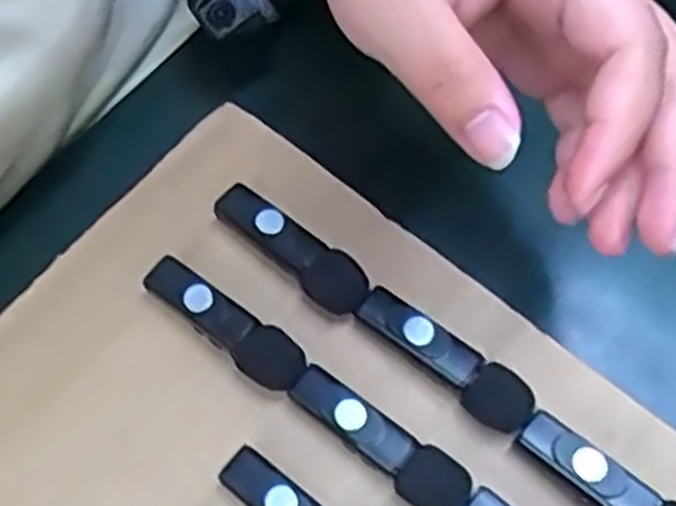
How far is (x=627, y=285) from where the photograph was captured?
0.35 m

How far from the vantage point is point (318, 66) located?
0.36 metres

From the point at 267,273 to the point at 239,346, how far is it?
3.4 cm

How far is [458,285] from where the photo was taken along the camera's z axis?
30.7 centimetres

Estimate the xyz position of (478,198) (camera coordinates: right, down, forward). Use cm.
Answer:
(5.8, -2.2, 35.4)

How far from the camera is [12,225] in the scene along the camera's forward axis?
0.37 m

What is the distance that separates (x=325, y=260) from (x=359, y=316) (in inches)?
0.91

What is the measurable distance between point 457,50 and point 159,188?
142 millimetres

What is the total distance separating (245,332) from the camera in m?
0.29

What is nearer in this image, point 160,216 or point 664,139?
point 664,139

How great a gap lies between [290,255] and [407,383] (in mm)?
61

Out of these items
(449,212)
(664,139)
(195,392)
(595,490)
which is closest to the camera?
(664,139)

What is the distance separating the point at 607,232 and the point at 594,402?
7.1cm

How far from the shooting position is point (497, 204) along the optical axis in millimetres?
350

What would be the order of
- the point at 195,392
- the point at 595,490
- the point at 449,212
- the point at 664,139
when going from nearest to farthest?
the point at 664,139, the point at 595,490, the point at 195,392, the point at 449,212

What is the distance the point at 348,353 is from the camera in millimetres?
303

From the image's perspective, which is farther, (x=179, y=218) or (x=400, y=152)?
(x=400, y=152)

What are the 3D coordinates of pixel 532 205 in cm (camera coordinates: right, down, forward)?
(7.9, -2.0, 35.0)

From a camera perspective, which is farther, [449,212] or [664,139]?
[449,212]

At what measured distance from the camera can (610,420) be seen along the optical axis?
0.29m

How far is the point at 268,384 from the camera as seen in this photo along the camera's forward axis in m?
0.29

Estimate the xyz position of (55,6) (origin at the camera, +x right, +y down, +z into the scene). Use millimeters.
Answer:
(-93, -81, 274)

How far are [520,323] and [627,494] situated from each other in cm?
6.6
